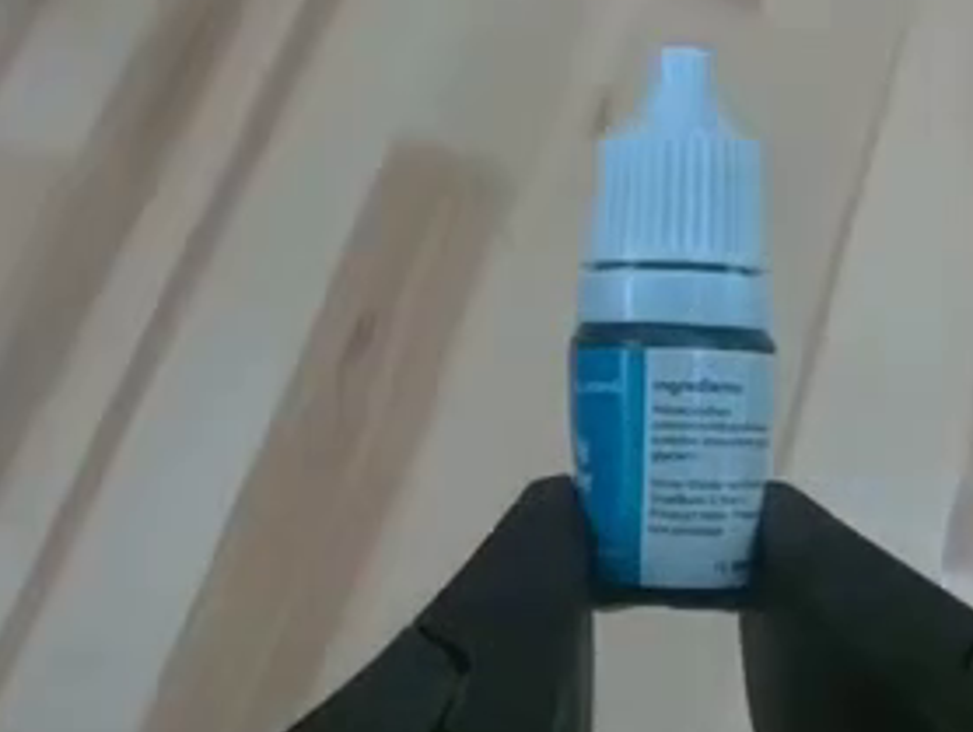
> Work out how long the bottle at pixel (670, 341) is. (in cm) No need to be exact.
5 cm.
> check: width of the bottle at pixel (670, 341) < 4.1 cm? (Y/N)
Y.
